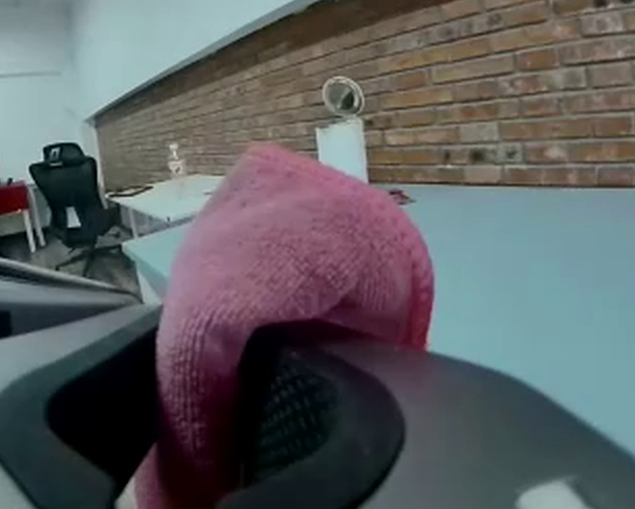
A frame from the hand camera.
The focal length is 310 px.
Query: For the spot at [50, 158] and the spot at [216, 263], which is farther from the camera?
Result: That would be the spot at [50, 158].
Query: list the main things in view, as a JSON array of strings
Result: ["pink cloth", "gripper", "table", "office chair", "brick wall", "round mirror-like object", "bottle"]
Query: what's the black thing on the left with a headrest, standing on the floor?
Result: an office chair
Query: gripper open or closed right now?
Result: closed on something
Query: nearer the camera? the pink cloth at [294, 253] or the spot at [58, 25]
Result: the pink cloth at [294, 253]
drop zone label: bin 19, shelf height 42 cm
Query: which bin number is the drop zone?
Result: bin 19
